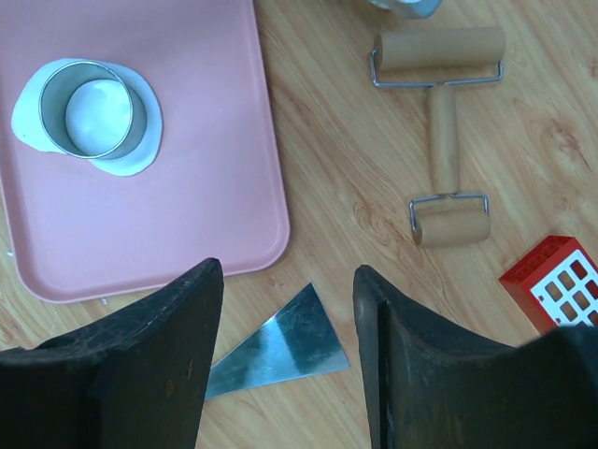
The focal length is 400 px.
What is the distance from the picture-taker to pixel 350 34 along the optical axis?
34.6 centimetres

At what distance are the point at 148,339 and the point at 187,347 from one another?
0.98 inches

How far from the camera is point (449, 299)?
358 mm

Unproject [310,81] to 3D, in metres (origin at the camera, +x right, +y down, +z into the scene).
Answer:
(0.010, -0.123, 0.344)

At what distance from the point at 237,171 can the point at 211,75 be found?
0.275 feet

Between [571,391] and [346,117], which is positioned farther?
[346,117]

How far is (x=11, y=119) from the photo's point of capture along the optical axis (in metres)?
0.33

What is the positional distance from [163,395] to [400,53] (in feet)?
1.06

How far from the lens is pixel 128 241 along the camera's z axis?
1.102ft

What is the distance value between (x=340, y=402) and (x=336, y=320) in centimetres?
7.3

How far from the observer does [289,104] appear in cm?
34.3

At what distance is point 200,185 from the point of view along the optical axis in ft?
1.11

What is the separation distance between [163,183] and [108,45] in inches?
4.83

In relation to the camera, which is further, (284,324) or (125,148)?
(284,324)

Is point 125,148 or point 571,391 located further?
point 125,148

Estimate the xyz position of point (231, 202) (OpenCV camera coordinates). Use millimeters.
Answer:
(-57, -19, 341)

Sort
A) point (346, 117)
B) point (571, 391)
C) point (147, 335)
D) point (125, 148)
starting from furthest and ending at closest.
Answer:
point (346, 117) → point (125, 148) → point (147, 335) → point (571, 391)

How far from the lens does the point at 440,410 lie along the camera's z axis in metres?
0.06

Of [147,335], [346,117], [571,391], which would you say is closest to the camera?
[571,391]

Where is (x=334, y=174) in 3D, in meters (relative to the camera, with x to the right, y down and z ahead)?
(0.031, -0.043, 0.348)

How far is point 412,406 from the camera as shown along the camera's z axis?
0.07 metres

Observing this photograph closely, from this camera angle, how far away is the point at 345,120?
34.7cm

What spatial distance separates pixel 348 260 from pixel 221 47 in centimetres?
21.1
